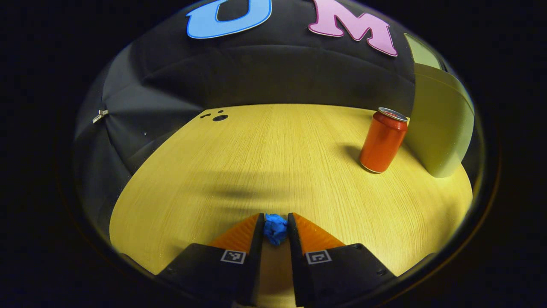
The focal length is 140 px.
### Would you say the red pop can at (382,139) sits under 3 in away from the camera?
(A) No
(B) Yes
(A)

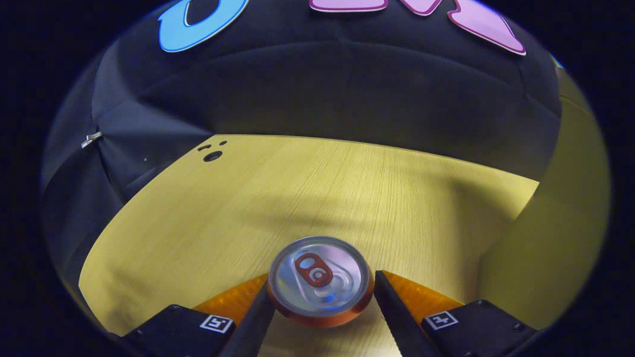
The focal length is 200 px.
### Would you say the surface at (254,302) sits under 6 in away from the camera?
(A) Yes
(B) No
(A)

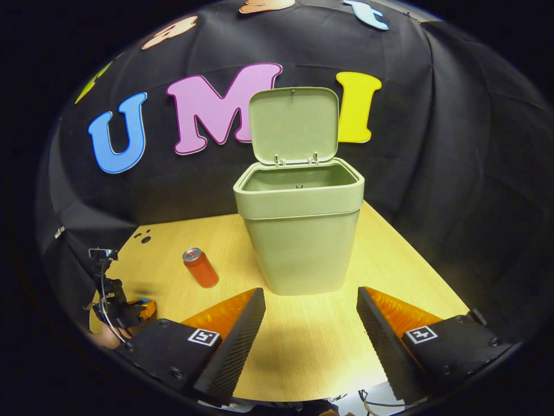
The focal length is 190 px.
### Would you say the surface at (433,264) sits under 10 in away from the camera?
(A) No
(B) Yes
(A)

